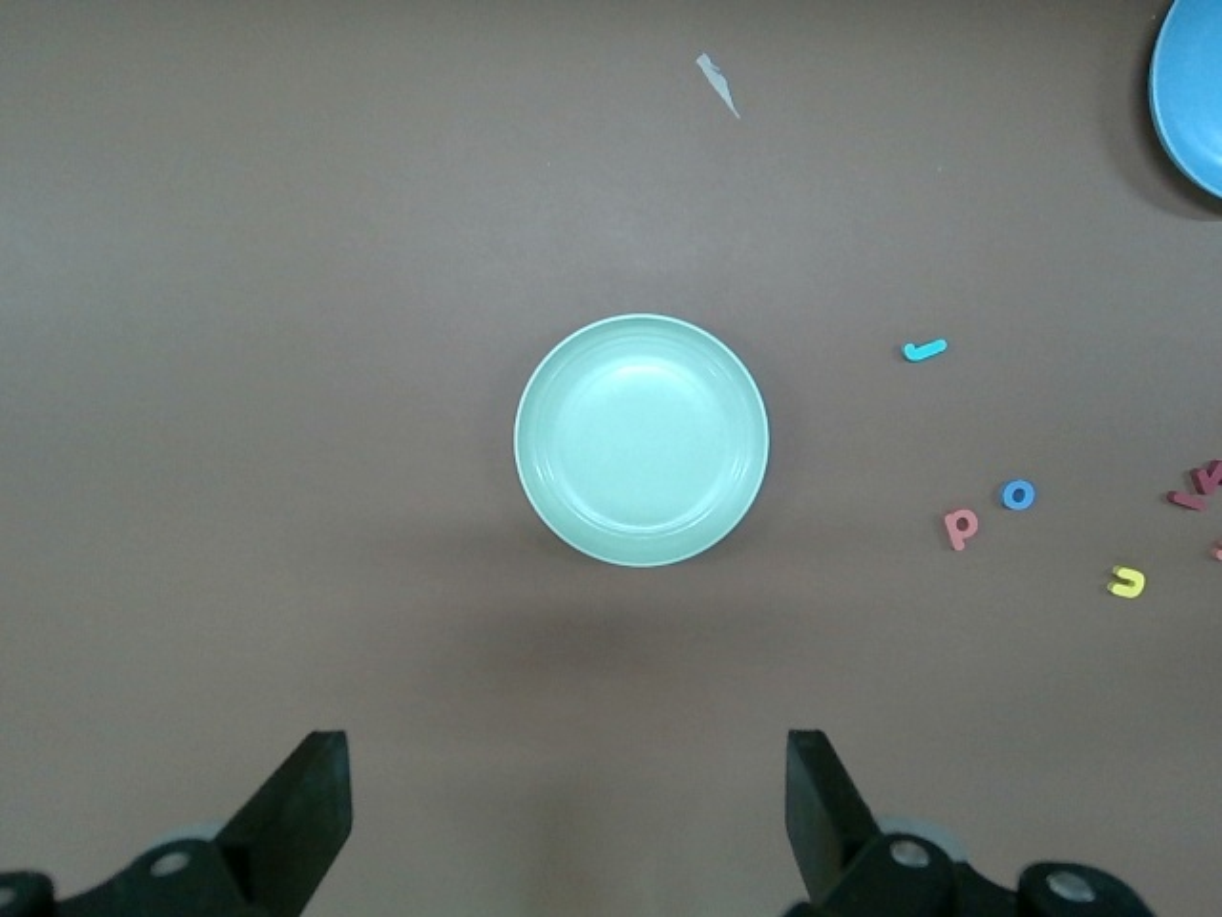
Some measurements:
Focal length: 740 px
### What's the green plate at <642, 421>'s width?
19.7 centimetres

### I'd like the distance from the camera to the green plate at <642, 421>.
59.3 centimetres

